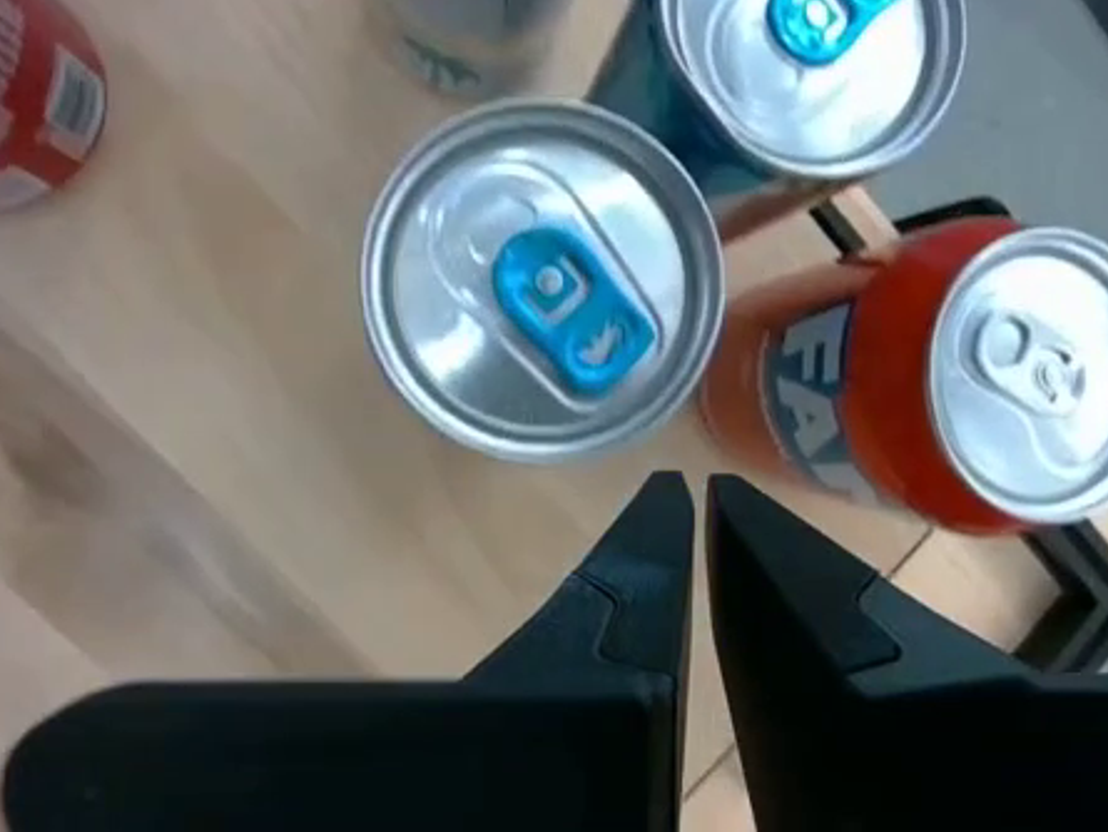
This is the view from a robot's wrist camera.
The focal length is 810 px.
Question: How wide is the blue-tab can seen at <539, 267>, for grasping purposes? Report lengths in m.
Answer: 0.051 m

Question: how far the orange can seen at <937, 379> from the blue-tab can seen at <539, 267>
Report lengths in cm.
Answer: 7.6 cm

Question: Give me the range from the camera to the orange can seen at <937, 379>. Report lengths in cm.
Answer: 14.5 cm

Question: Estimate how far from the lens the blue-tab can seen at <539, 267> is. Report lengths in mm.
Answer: 114 mm

